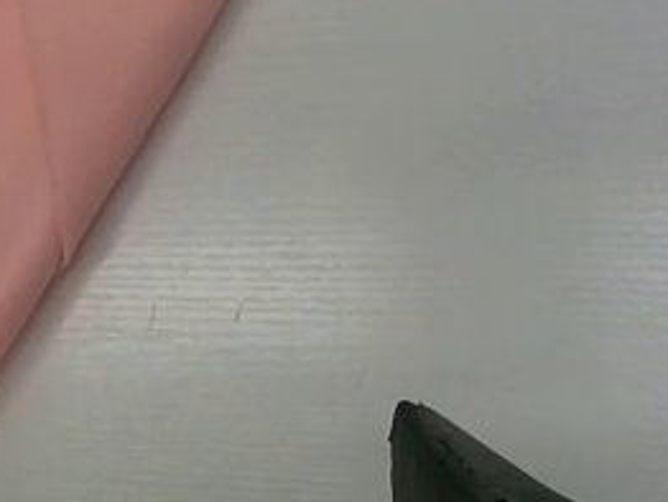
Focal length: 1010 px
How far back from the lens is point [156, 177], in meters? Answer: Estimated at 0.320 m.
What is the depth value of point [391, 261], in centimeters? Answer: Its depth is about 30.2 cm.
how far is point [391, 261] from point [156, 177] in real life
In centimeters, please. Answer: The distance is about 8.0 cm.
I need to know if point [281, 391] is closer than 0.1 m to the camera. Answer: no
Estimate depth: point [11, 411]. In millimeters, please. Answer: About 322 mm from the camera.
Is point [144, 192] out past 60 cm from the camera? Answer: no
